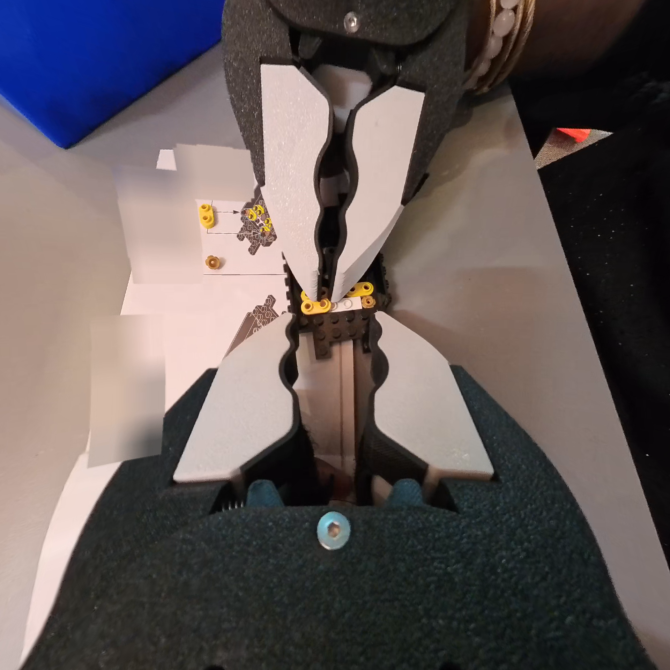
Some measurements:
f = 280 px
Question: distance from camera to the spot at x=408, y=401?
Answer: around 80 millimetres

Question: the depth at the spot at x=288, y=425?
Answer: around 74 millimetres

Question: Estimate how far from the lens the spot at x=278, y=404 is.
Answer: around 80 millimetres

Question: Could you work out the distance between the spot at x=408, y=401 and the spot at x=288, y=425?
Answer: around 34 millimetres

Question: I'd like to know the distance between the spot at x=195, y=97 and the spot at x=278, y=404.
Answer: around 256 millimetres

